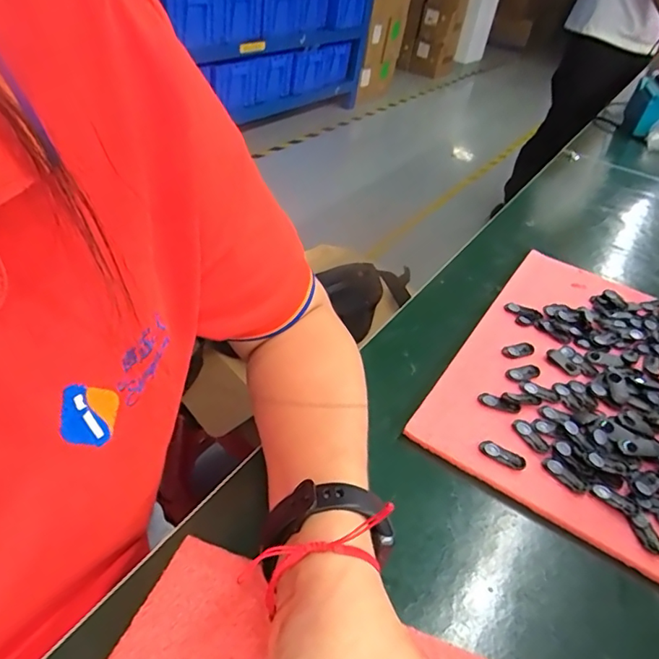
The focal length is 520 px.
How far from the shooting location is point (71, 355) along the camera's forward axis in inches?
7.94

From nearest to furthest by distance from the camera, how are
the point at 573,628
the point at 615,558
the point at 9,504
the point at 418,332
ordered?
the point at 9,504 → the point at 573,628 → the point at 615,558 → the point at 418,332

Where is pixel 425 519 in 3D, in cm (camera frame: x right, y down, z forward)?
(5.9, 11.7, 32.0)

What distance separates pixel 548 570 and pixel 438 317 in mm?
246

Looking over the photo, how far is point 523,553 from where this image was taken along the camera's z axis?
0.309 m

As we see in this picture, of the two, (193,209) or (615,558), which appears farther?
(615,558)

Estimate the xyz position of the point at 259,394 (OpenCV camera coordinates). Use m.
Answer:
(-0.044, 0.041, 0.326)

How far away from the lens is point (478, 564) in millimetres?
299

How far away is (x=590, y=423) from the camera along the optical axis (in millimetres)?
382

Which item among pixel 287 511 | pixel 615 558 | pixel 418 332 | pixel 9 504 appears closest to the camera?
pixel 9 504

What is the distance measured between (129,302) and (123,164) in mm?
56

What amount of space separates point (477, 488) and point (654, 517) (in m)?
0.109

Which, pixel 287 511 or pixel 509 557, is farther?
pixel 509 557

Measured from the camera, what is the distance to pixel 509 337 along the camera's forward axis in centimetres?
46.4

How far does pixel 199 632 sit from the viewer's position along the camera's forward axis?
9.66 inches

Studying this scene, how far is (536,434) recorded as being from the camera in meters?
0.373

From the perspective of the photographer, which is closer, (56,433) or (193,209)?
(56,433)

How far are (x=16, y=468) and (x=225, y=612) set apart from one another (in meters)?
0.125

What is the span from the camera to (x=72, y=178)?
0.185 meters

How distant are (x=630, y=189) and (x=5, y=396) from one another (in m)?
0.930

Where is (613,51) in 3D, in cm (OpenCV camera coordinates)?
(85.9, -84.2, 156.7)

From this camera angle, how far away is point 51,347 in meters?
0.195

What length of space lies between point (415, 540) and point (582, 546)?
10.6 centimetres
